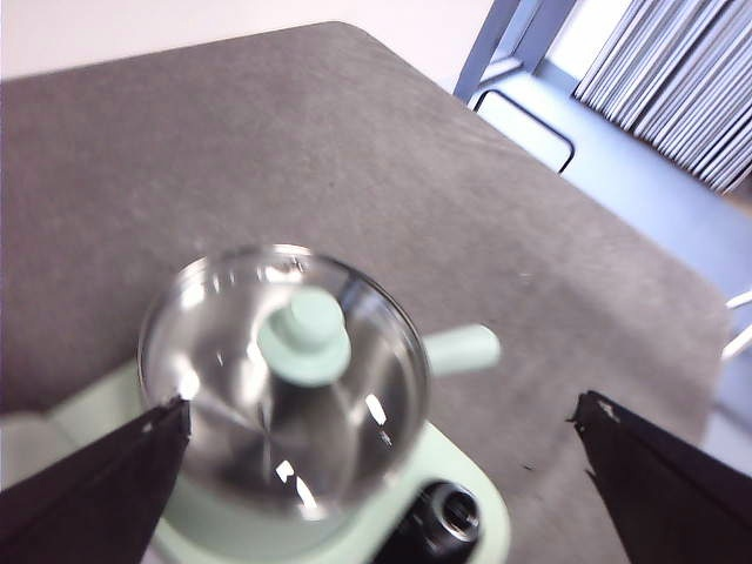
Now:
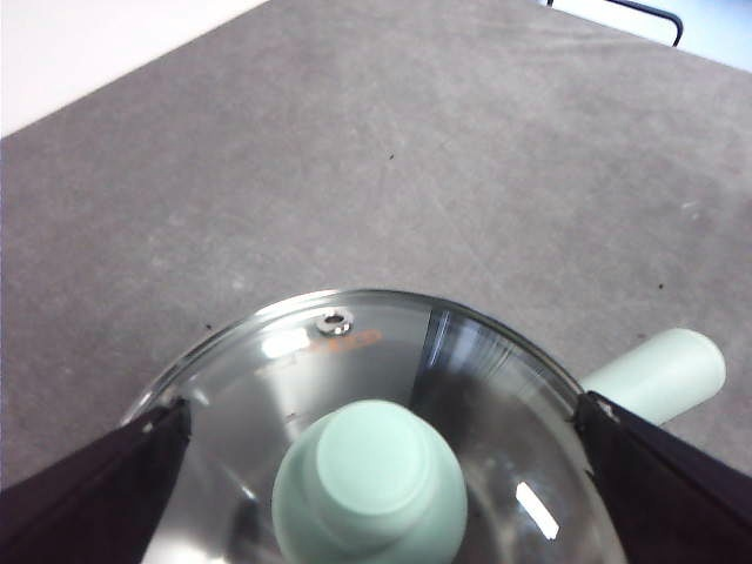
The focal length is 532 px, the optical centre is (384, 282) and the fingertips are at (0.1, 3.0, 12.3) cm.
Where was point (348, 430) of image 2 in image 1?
[307, 302]
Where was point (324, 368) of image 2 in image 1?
[281, 293]
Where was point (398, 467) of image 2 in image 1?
[329, 319]
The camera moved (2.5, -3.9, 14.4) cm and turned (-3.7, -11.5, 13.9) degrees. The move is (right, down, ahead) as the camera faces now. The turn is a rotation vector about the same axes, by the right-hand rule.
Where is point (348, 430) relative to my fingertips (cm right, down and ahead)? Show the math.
In image 1: (307, 302)
Lens distortion: small
Without the rotation = (307, 302) rotated by (3.7, 11.5, -13.9) degrees = (416, 273)
Disparity in y = 273 - 430 = -157 px
Pixels from centre = 273 - 282 = -9 px
Depth = (focal length * move down - pixels from centre * move ahead) / disparity = (532 * (-3.9) - (-9) * 14.4) / (-157) = (-2074.8 - (-129.6)) / (-157) = -1945.2 / (-157) = 12.4 cm
Right of the camera = (x - centre x) * depth / focal length = (348 - 384) * 12.4 / 532 = -0.8 cm
Down from the camera = (y - centre y) * depth / focal length = (430 - 282) * 12.4 / 532 = 3.4 cm
From the fingertips = (right, down, depth) - fingertips = (-0.8, 3.4, 12.4) - (0.1, 3.0, 12.3) = (-0.9, 0.4, 0.1) cm
If I closed now, would that point be between the fingertips? yes
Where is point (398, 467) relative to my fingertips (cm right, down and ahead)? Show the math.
In image 1: (329, 319)
Lens distortion: small
Without the rotation = (329, 319) rotated by (3.7, 11.5, -13.9) degrees = (441, 284)
Disparity in y = 284 - 467 = -183 px
Pixels from centre = 284 - 282 = 2 px
Depth = (focal length * move down - pixels from centre * move ahead) / disparity = (532 * (-3.9) - 2 * 14.4) / (-183) = (-2074.8 - 28.8) / (-183) = -2103.6 / (-183) = 11.5 cm
Right of the camera = (x - centre x) * depth / focal length = (398 - 384) * 11.5 / 532 = 0.3 cm
Down from the camera = (y - centre y) * depth / focal length = (467 - 282) * 11.5 / 532 = 4.0 cm
From the fingertips = (right, down, depth) - fingertips = (0.3, 4.0, 11.5) - (0.1, 3.0, 12.3) = (0.2, 1.0, -0.8) cm
If I closed now, would that point be between the fingertips? yes
